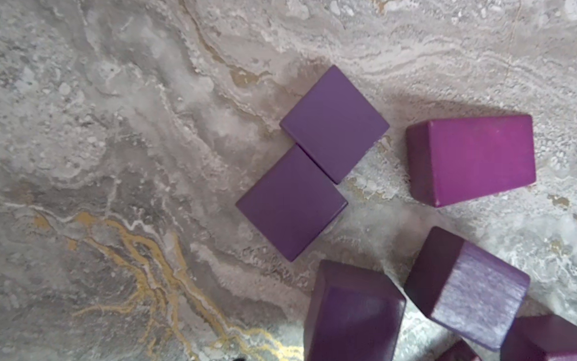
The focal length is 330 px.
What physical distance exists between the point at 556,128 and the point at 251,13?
0.461 ft

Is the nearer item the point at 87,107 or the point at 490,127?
the point at 490,127

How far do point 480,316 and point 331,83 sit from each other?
0.095 m

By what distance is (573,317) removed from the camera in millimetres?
134

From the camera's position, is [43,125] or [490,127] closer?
[490,127]

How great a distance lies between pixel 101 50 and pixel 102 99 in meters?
0.017

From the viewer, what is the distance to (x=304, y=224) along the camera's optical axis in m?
0.122

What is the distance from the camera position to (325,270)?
4.81 inches

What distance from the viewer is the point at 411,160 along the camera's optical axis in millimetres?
128

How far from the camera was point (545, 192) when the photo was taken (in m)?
0.132

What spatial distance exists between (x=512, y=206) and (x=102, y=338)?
0.178 m

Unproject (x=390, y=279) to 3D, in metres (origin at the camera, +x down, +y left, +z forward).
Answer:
(0.040, -0.045, 0.137)

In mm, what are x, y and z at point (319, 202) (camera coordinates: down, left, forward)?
(8, -13, 122)

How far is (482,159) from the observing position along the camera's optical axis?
11.6cm

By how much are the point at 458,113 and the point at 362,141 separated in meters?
0.049

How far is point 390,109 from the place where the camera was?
0.440ft

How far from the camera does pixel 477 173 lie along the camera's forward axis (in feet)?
0.377

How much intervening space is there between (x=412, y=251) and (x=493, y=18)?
10.2 centimetres

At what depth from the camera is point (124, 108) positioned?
5.48 inches

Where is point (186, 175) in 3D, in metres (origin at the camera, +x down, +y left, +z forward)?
(-0.002, 0.038, 0.139)

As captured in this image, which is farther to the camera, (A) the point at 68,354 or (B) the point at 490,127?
(A) the point at 68,354
